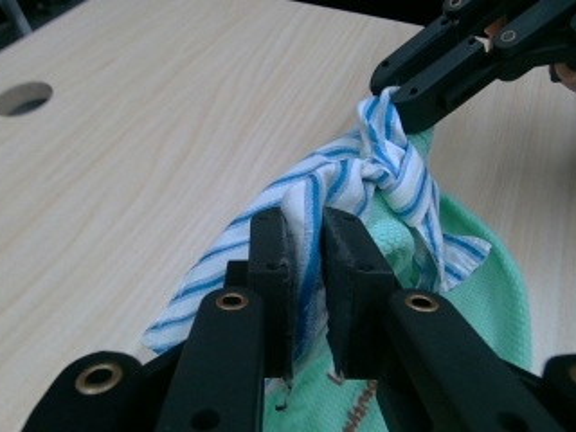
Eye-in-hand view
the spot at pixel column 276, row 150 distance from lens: 28.0 centimetres.
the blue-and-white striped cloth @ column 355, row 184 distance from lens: 11.6 centimetres.
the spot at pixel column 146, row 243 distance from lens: 23.0 centimetres.
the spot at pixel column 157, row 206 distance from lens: 24.8 centimetres.
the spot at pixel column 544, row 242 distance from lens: 23.3 centimetres.
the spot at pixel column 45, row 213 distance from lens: 24.5 centimetres.
